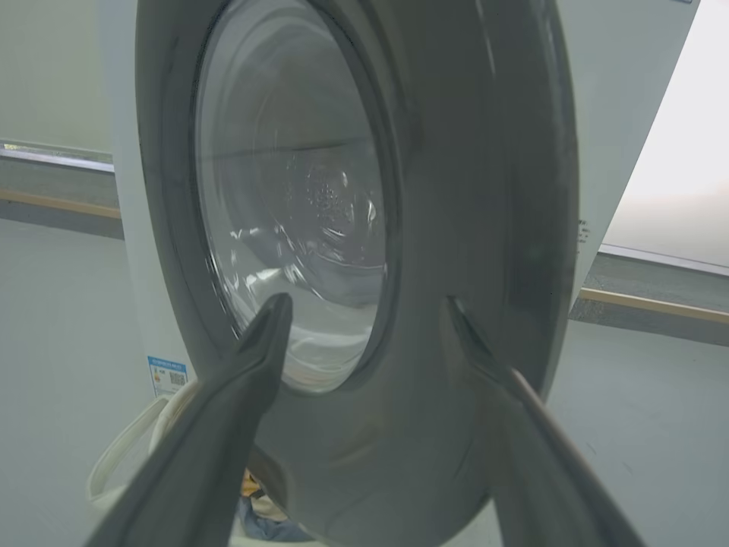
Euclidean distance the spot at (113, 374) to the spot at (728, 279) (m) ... 1.9
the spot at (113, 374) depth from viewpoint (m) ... 0.8
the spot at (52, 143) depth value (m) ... 1.4
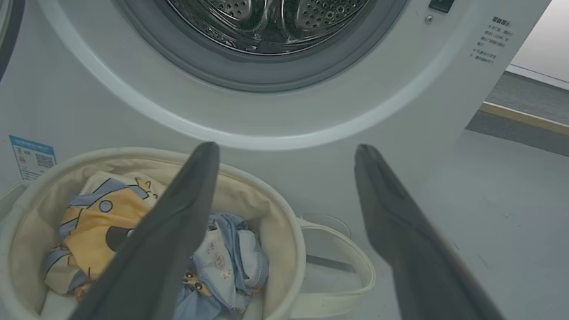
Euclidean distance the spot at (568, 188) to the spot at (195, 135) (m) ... 1.2
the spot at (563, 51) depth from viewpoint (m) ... 1.3
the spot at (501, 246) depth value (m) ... 0.8
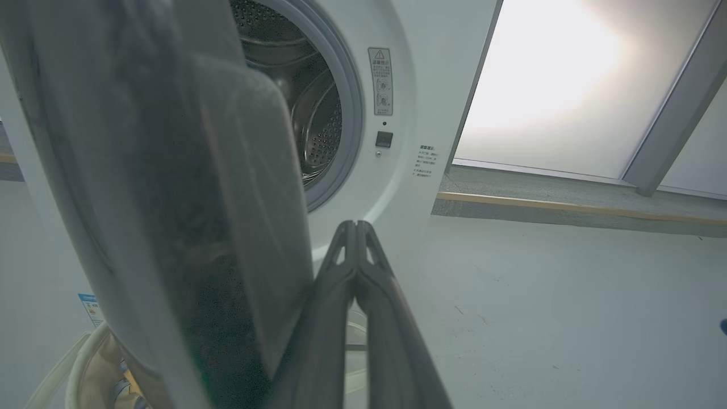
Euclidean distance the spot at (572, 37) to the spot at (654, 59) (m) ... 0.4
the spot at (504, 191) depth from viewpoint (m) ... 1.3
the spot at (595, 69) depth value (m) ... 1.3
